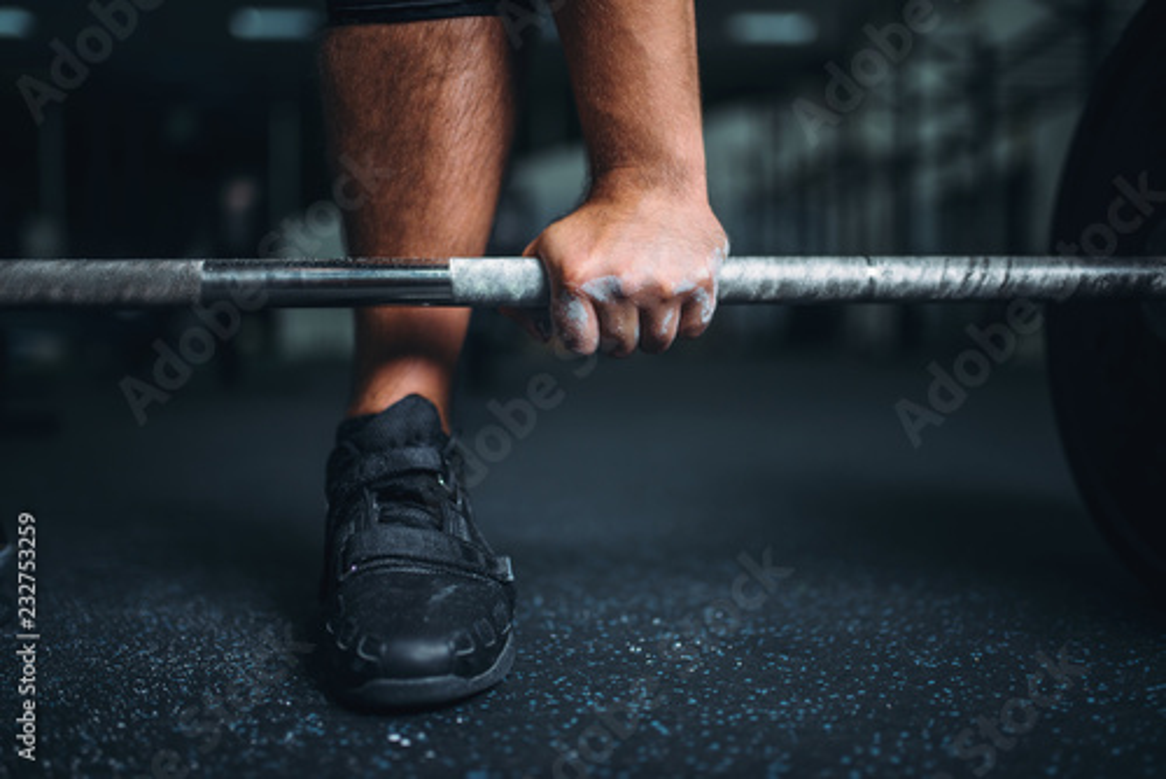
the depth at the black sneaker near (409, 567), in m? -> 0.89
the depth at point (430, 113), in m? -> 1.02
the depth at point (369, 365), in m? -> 1.01
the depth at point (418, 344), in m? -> 1.01
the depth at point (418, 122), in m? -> 1.02
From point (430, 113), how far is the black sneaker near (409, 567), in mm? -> 316
